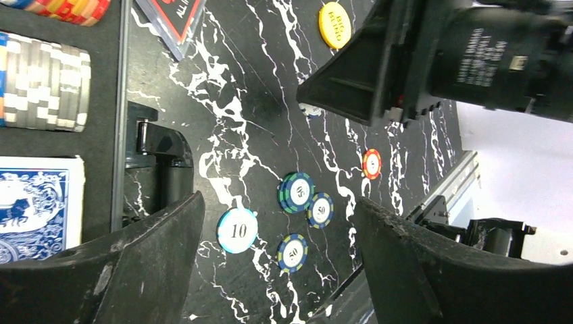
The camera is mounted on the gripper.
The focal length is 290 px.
Operator: how far is the black rugged plastic case at x=123, y=81 in front of gripper along the direction its pointing
Answer in cm.
Robot: 4.8 cm in the pointing direction.
Operator: Fingertips to the blue card deck at x=34, y=209, what's the distance? Answer in cm.
Robot: My estimate: 10.7 cm.
Operator: Should the end effector go left or right so it's aligned with the black rugged plastic case at x=123, y=81?
Robot: The black rugged plastic case at x=123, y=81? left.
